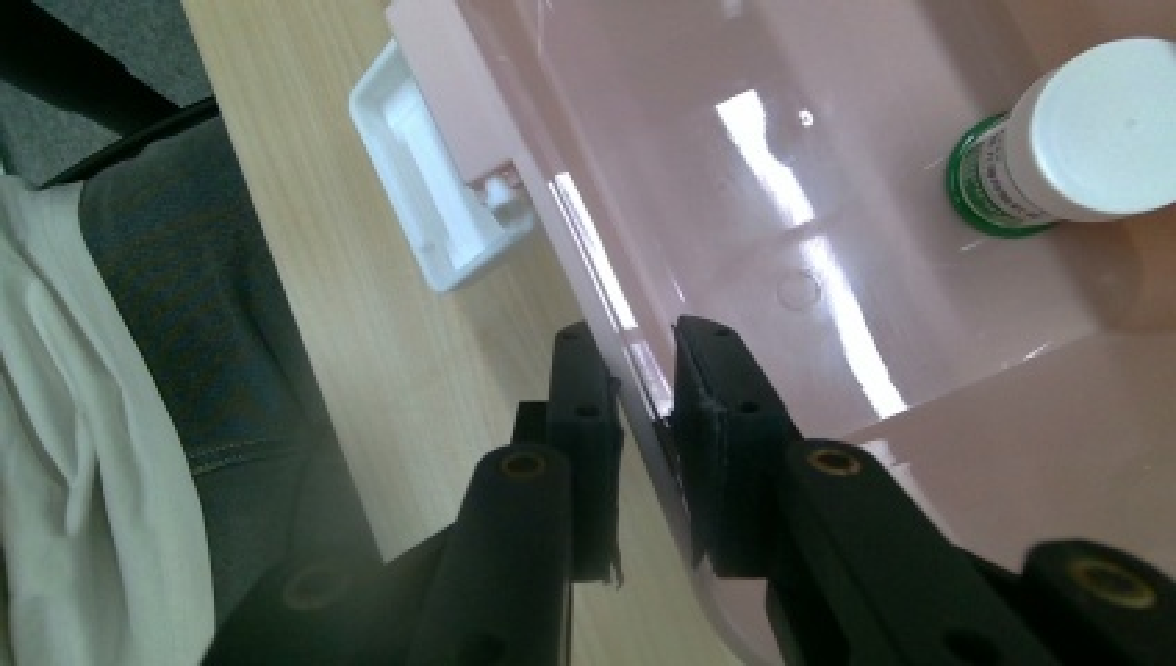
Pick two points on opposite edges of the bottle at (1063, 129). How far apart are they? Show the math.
True span: about 3.6 cm
Endpoints: (1053, 71), (1079, 221)
Apparent span = sqrt((1079 - 1053)^2 + (221 - 71)^2) = 152 px
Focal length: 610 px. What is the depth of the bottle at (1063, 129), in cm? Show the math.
Distance from the camera = focal length * true span / apparent span = 610 * 3.6 / 152 = 14.4 cm
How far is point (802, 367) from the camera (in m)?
0.203
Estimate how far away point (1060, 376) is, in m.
0.184
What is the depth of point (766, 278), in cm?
20.4
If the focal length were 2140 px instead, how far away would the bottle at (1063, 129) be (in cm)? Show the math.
Distance from the camera = focal length * true span / apparent span = 2140 * 3.6 / 152 = 50.7 cm
